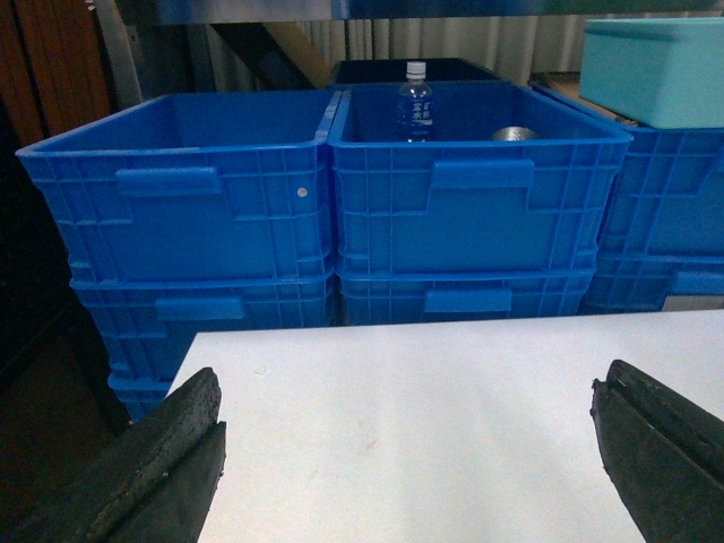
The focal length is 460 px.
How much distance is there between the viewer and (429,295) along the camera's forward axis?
539mm

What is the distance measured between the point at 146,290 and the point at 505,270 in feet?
1.38

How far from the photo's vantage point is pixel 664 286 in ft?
1.92

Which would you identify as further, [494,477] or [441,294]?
[441,294]

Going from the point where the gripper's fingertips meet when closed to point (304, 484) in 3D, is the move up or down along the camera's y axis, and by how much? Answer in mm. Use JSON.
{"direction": "down", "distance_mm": 139}

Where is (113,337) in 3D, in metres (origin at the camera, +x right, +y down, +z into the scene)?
(-0.324, 0.071, 0.574)

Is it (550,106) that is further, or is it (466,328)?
(550,106)

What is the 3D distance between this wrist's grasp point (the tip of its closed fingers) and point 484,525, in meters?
0.29

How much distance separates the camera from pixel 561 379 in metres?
0.46

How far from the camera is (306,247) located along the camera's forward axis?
51.4 centimetres

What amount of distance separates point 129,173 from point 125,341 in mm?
232

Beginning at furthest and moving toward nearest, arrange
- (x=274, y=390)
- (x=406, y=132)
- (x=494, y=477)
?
(x=406, y=132) > (x=274, y=390) > (x=494, y=477)

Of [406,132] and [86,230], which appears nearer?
[86,230]

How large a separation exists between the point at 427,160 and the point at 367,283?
160 mm

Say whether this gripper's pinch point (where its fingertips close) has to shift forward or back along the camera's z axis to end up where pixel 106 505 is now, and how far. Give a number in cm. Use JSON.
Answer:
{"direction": "back", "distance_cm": 3.2}

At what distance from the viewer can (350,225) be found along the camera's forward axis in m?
0.51

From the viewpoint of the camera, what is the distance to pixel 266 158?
0.46m

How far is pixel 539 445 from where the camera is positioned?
0.39 metres

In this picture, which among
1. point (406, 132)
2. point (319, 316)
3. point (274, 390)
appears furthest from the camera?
point (406, 132)

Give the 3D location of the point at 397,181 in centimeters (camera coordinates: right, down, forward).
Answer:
(2.7, -10.4, 47.8)

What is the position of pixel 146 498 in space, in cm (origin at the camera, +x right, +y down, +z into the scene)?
(-3.8, 3.6, 7.6)

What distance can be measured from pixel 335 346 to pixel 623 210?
1.240ft

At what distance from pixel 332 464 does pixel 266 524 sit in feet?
0.22

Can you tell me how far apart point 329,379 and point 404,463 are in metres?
0.12

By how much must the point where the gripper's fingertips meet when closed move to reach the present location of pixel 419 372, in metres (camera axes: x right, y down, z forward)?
(0.040, 0.072, 0.374)

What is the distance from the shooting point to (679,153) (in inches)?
19.86

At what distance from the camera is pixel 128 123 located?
2.102 feet
